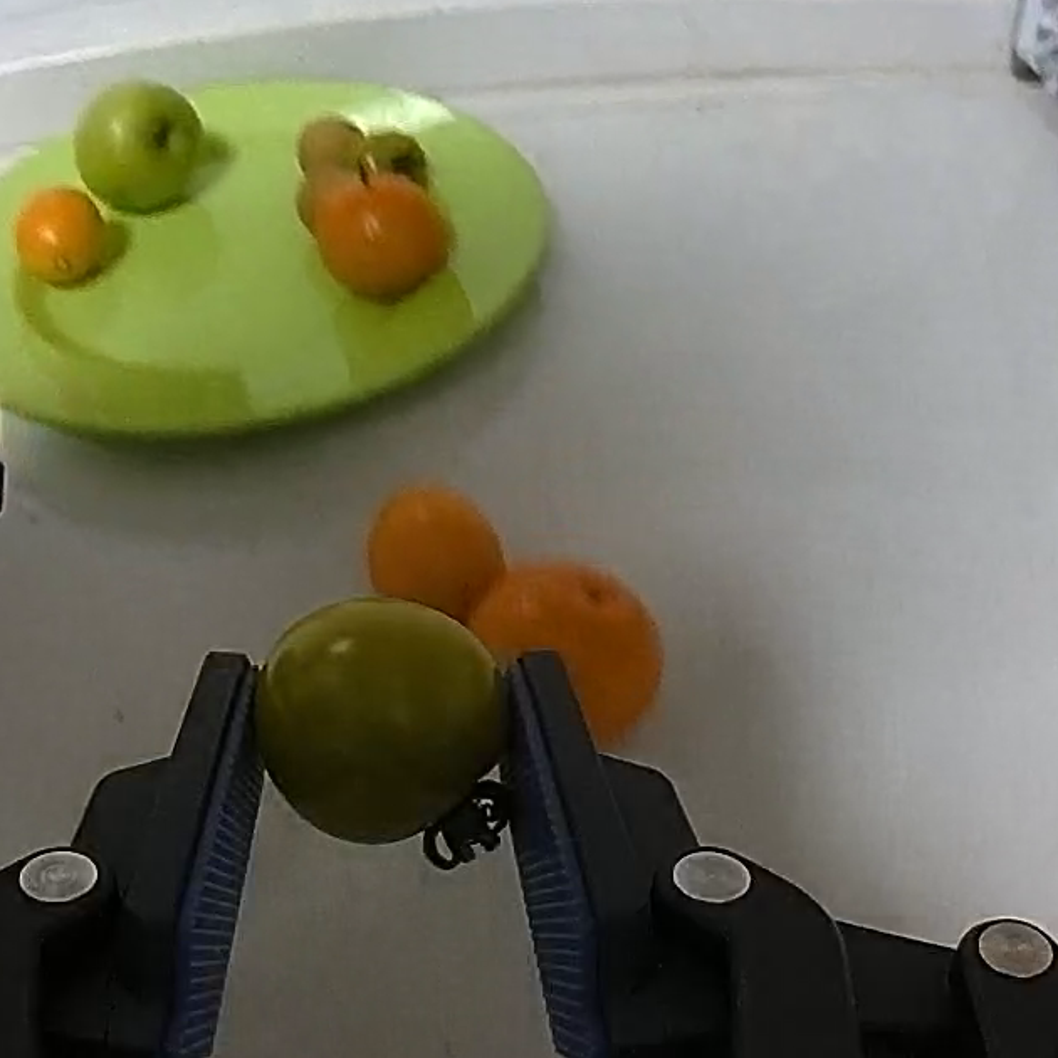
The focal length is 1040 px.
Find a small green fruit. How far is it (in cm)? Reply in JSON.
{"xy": [380, 719], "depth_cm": 10.5}
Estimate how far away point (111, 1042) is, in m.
0.064
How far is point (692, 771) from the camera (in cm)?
21.0
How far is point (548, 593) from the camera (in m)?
0.211
